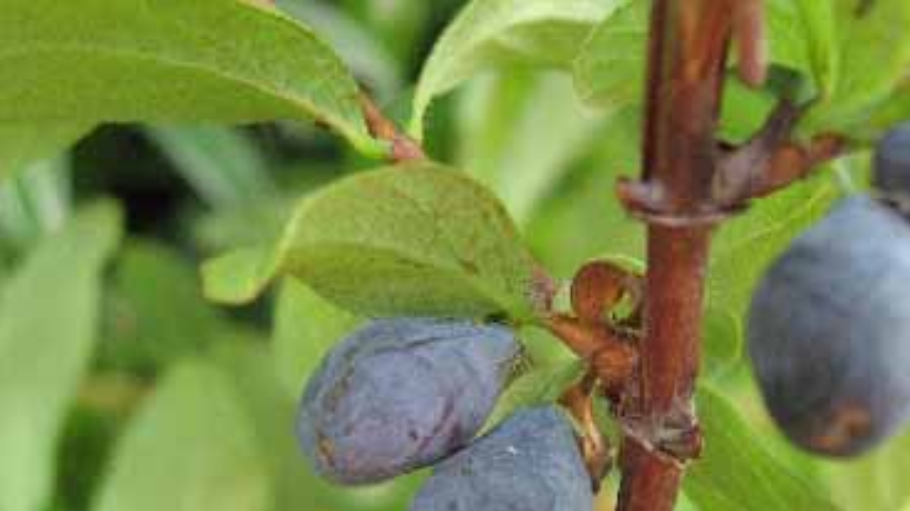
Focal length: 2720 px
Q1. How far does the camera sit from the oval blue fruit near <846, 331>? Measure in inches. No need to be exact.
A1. Approx. 5 in

